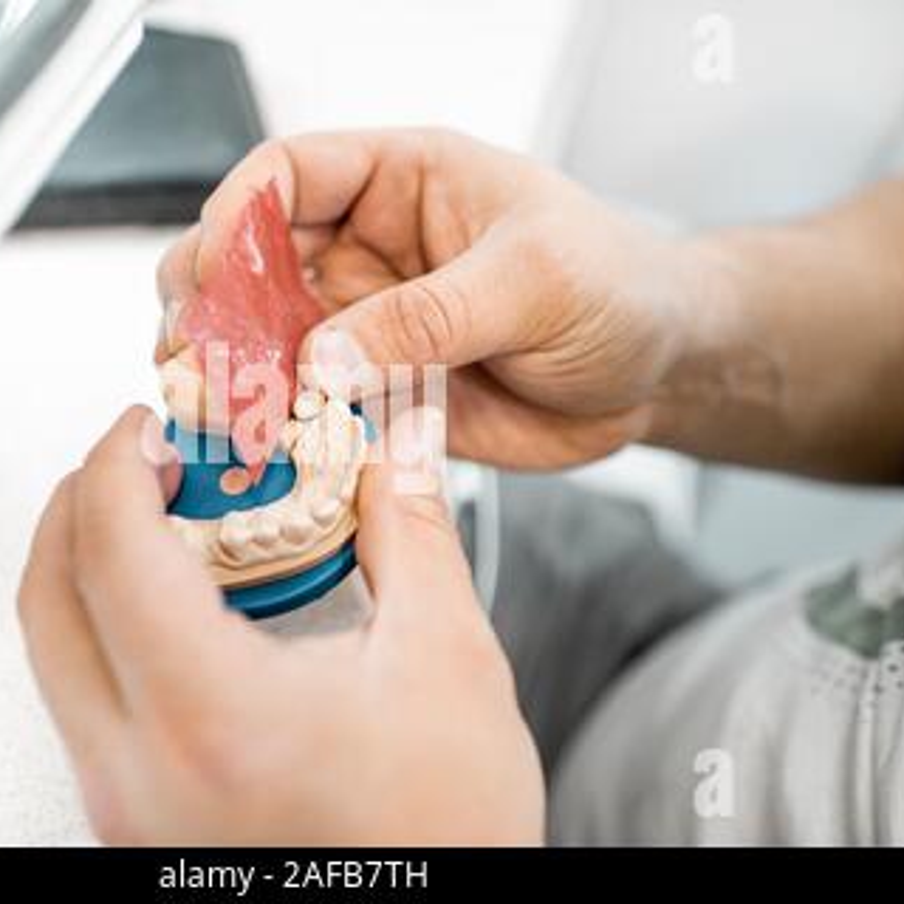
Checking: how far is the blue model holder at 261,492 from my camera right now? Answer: Roughly 406 millimetres.
